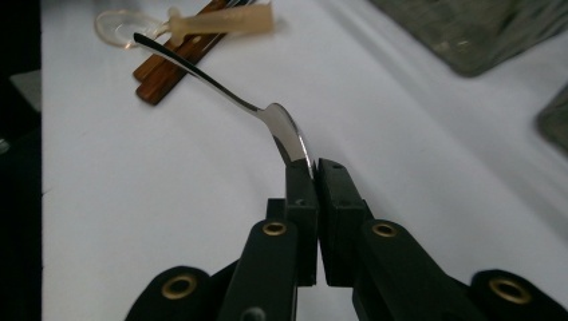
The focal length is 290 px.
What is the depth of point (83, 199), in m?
0.18
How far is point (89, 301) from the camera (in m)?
0.14
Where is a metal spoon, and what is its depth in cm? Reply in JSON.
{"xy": [291, 143], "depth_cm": 10.7}
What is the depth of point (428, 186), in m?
0.14
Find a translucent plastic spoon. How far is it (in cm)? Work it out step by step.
Pixel: (245, 18)
Opposite edges: (95, 30), (272, 22)
Apparent size = √((272 − 95)² + (30 − 22)²) = 177 px
Real size ≈ 12.6 cm
Distance from the camera = focal length × real size / apparent size = 290 × 12.6 / 177 = 20.6 cm
